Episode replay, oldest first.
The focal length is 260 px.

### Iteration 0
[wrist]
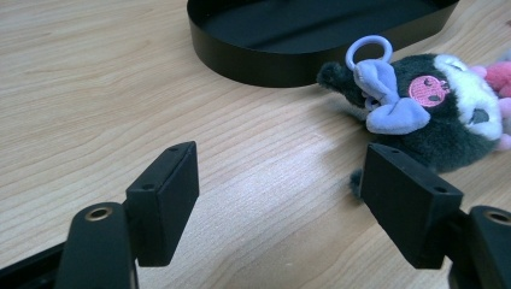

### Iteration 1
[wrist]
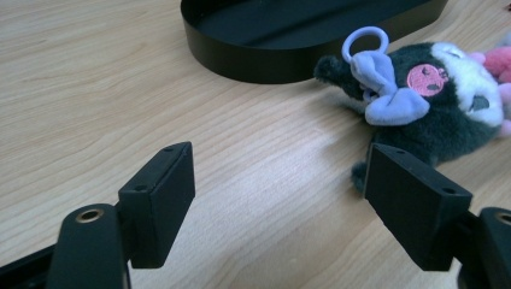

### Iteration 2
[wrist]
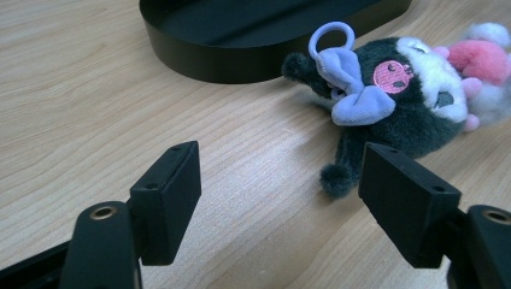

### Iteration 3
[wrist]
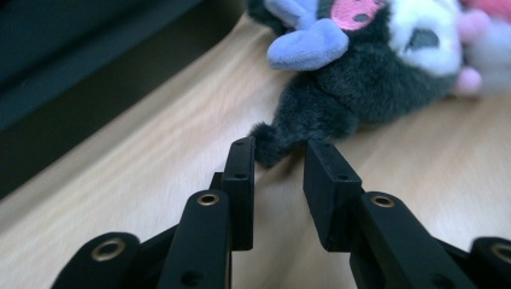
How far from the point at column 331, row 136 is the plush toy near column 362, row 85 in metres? 0.022 meters
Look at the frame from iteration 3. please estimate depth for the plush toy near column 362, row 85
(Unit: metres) 0.090 meters
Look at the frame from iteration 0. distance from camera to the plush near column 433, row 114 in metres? 0.132 meters
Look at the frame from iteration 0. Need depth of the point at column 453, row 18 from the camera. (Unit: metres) 0.289 meters
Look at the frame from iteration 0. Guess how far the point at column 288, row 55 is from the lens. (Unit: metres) 0.184 meters
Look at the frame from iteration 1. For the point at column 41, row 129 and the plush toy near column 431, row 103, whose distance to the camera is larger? The point at column 41, row 129
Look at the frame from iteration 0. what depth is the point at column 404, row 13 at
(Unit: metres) 0.287 meters
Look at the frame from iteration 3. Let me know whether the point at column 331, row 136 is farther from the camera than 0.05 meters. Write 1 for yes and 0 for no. 1
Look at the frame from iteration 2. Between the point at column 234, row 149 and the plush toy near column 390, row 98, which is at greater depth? The point at column 234, row 149
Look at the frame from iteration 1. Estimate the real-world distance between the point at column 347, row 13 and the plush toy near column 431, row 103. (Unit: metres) 0.179 meters
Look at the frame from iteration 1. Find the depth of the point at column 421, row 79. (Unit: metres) 0.138 meters
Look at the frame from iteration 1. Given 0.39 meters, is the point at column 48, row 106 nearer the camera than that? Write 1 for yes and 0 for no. 1
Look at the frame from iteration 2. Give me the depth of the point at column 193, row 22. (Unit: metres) 0.241 meters
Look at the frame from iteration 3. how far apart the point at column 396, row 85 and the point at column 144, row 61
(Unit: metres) 0.110 meters
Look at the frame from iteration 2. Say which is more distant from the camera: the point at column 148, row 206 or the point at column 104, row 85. The point at column 104, row 85
